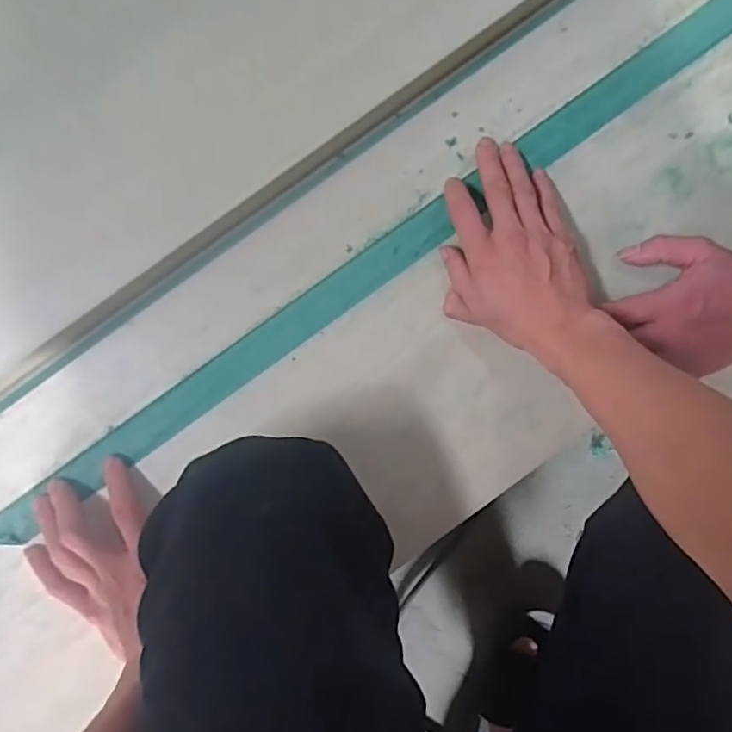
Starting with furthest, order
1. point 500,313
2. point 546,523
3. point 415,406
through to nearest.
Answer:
point 546,523, point 415,406, point 500,313

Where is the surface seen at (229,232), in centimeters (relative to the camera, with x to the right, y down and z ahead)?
(-9.9, -9.7, 46.2)

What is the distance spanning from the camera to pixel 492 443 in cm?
46.6

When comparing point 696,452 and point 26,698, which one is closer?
point 696,452

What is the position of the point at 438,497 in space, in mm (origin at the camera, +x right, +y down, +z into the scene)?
(61, 108, 469)

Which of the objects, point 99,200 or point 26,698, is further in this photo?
point 26,698

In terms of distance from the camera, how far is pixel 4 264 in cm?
43.3

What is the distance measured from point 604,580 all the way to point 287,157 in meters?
0.402

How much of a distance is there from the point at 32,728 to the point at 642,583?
50.6cm

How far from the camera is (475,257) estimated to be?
0.431 metres

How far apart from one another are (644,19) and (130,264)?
0.433m

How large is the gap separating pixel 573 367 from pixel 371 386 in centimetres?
16.2

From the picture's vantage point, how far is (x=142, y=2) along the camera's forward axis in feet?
1.472

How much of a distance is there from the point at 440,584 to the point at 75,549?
0.364m

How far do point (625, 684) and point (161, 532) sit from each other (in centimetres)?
34.9

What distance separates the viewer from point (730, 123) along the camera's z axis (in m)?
0.464

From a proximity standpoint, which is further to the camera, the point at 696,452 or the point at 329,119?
the point at 329,119

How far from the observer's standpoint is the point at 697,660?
384 millimetres

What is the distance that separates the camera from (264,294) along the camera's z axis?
0.472 m

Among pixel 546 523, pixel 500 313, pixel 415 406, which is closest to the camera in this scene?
pixel 500 313

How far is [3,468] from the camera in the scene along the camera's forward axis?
0.481 m

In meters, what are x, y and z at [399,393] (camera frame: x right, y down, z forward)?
(0.028, 0.023, 0.470)

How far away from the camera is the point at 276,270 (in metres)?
0.471
